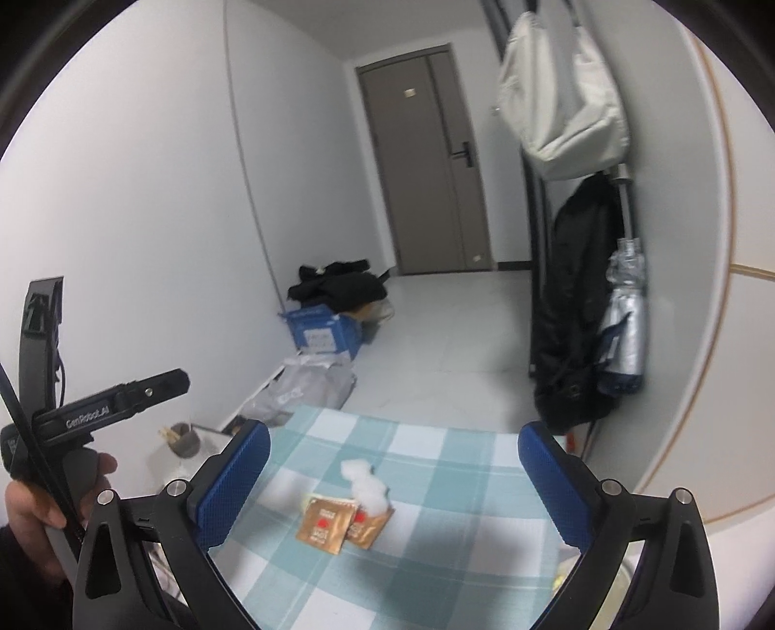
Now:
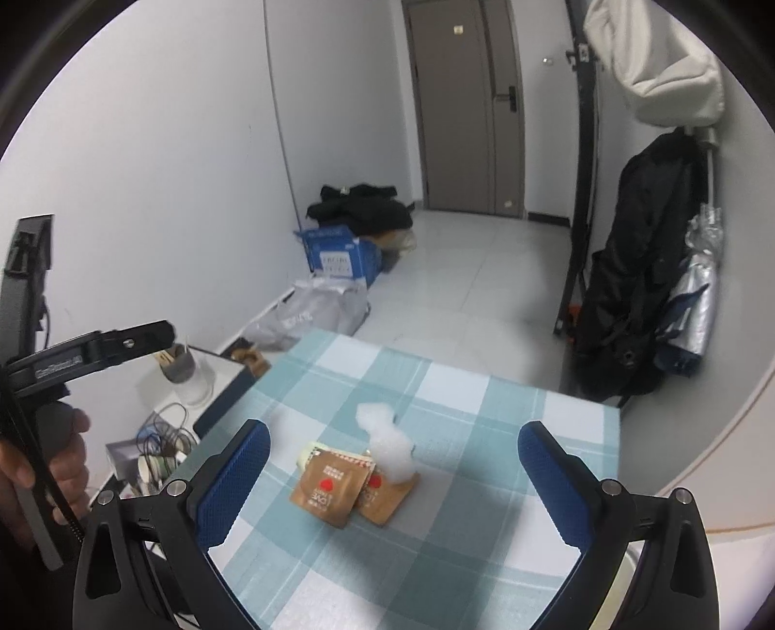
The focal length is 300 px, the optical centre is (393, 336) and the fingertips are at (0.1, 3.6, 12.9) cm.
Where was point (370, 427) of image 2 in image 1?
[352, 477]
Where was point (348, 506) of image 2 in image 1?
[340, 538]
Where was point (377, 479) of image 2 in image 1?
[361, 515]
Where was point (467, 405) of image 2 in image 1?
[429, 454]
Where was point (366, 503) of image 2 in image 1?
[354, 534]
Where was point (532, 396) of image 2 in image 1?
[484, 440]
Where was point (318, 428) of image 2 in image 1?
[313, 483]
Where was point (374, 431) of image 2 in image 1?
[355, 480]
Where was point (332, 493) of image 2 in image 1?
[327, 529]
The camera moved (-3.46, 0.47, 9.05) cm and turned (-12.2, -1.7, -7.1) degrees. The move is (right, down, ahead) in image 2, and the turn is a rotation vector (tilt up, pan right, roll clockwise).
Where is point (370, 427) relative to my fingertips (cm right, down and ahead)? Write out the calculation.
Match in image 1: (352, 477)
Lens distortion: too large to triangulate
Depth by eye: about 27.8 cm
Right of the camera: about -2.3 cm
Down from the camera: about 8.7 cm
Offset = (right, down, depth) - fingertips = (-2.3, 8.7, 27.8) - (0.1, 3.6, 12.9) = (-2.4, 5.1, 14.9) cm
Between the fingers? no
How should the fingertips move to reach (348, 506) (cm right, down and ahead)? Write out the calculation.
Match in image 1: (340, 538)
Lens distortion: too large to triangulate
Depth by eye: about 23.3 cm
Right of the camera: about -4.0 cm
Down from the camera: about 15.1 cm
Offset = (right, down, depth) - fingertips = (-4.0, 15.1, 23.3) - (0.1, 3.6, 12.9) = (-4.1, 11.5, 10.4) cm
Between the fingers? no
